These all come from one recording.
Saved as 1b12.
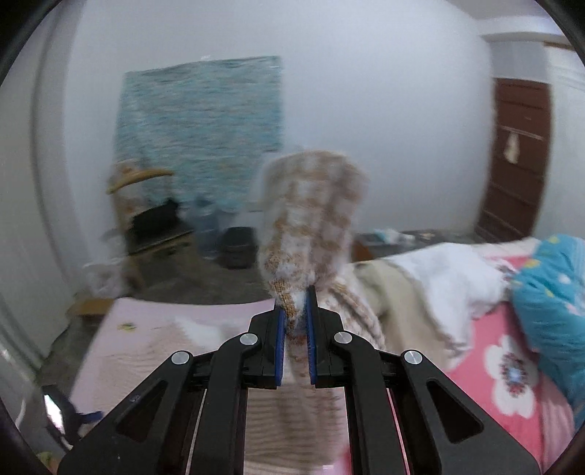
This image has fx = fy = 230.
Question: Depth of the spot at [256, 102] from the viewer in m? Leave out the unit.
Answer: 1.3

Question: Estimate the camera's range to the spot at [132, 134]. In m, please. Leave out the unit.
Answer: 1.2

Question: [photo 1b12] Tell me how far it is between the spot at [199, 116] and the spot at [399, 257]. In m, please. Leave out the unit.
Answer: 1.5

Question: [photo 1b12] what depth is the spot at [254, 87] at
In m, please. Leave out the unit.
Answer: 1.3

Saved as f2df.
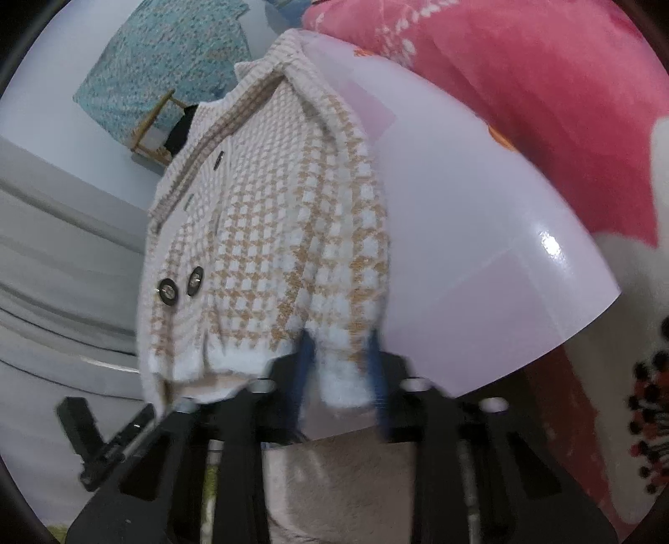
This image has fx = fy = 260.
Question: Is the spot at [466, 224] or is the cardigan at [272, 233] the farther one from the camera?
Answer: cardigan at [272, 233]

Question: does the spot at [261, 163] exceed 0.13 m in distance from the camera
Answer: Yep

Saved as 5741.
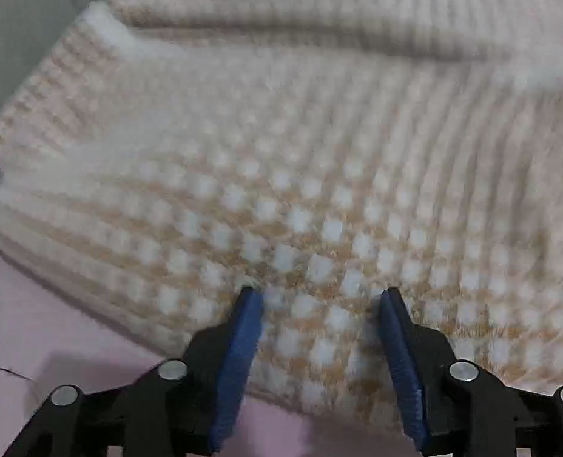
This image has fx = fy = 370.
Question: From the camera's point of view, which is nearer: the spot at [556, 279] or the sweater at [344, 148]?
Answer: spot at [556, 279]

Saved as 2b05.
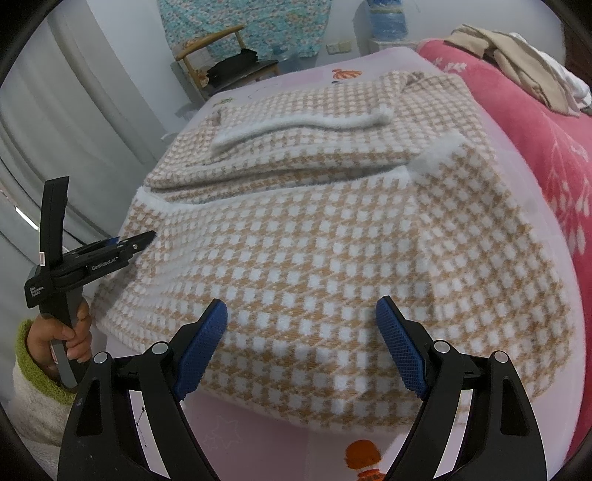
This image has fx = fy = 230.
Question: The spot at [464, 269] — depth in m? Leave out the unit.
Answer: 0.1

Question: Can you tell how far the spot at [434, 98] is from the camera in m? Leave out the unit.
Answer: 0.2

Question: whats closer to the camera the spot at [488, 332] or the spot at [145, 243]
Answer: spot at [488, 332]

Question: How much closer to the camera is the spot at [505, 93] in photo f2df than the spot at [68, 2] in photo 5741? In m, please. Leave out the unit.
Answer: 1.0

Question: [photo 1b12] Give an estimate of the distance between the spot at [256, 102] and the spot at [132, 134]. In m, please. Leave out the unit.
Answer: 1.0

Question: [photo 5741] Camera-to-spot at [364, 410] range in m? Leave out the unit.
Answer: 0.1

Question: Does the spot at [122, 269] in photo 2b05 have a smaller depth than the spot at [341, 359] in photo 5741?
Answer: Nope

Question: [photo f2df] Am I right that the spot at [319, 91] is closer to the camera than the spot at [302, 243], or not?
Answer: Nope

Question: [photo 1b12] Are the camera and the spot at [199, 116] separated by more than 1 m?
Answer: Yep

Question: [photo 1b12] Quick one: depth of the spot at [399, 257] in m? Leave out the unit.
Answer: 0.6

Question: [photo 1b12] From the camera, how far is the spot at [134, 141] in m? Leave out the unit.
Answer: 1.2

